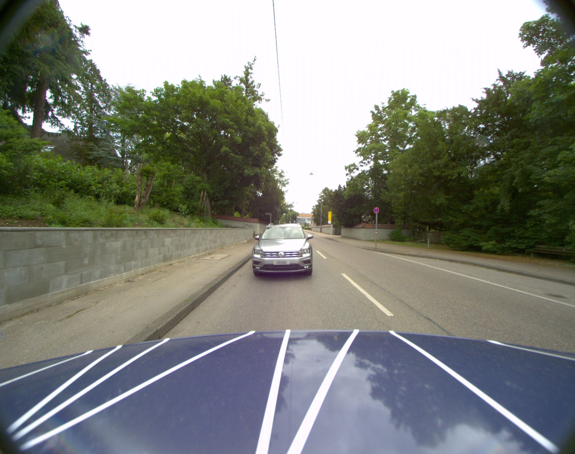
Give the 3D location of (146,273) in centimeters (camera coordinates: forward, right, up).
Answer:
(554, -390, -122)

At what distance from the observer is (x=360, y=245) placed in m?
17.9

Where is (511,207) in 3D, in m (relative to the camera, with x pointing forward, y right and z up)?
(12.36, 13.63, 1.32)

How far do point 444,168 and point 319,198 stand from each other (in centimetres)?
4937

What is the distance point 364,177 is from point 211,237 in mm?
18053

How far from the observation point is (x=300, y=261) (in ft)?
18.7

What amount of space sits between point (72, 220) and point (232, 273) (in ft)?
14.5

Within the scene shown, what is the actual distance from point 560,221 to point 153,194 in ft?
61.4

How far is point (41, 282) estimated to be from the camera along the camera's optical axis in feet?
10.4

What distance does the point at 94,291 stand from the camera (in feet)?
13.3

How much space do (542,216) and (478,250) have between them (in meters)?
5.10

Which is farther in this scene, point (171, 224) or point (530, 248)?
point (530, 248)

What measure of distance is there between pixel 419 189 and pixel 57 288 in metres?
17.6

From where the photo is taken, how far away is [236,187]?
19807 mm

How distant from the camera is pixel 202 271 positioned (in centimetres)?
666

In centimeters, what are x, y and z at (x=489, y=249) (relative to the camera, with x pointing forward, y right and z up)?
(1155, 1151, -116)

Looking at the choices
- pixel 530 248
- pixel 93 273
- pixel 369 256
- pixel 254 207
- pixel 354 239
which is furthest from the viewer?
pixel 254 207

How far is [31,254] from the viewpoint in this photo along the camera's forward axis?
306 centimetres

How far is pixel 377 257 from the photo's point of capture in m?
10.8

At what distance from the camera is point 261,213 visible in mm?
25525

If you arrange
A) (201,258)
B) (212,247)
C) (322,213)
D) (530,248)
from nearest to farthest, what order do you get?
(201,258)
(212,247)
(530,248)
(322,213)

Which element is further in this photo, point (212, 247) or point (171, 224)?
point (212, 247)

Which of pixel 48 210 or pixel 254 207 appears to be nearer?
pixel 48 210
